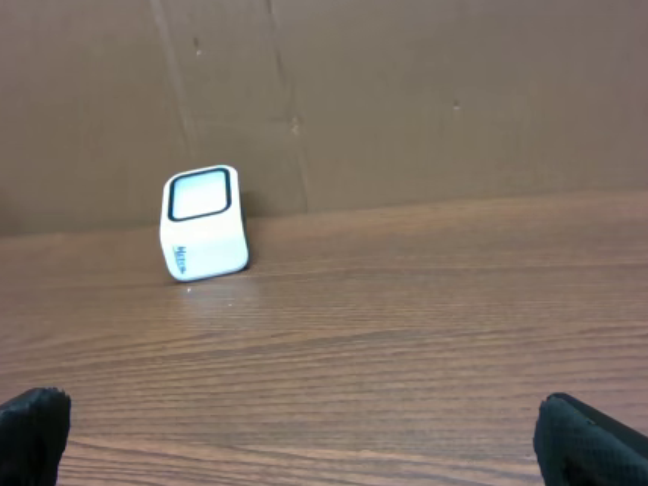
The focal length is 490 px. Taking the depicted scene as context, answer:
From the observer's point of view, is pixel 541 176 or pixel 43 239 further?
pixel 43 239

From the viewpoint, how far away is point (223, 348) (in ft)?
1.39

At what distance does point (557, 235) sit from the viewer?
1.660ft

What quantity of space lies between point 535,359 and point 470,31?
354mm

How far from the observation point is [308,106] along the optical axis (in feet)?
1.96

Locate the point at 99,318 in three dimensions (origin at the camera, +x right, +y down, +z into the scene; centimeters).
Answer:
(-23.2, 7.8, 49.9)

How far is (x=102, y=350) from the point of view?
17.61 inches

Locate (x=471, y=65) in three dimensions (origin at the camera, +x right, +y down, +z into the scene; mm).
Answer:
(162, -195, 544)

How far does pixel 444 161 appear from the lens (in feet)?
1.97

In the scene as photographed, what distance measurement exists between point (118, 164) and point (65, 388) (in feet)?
1.21

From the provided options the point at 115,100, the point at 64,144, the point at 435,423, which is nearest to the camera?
the point at 435,423

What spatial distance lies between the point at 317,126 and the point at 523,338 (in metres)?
0.35

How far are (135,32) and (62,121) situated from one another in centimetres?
17.8

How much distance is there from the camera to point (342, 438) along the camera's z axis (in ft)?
1.05

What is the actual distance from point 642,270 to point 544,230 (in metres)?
0.10

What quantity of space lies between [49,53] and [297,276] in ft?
1.48

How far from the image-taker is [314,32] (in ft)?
1.82

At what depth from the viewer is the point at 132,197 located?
0.70 m

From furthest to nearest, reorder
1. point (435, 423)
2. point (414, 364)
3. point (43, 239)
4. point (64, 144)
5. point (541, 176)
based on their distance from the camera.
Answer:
point (43, 239) > point (64, 144) > point (541, 176) > point (414, 364) > point (435, 423)

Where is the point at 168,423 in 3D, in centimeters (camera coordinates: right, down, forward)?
(-11.2, 13.1, 35.3)

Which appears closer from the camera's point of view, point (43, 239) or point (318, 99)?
point (318, 99)

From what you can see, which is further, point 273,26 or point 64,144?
point 64,144

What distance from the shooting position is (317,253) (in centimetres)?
55.0
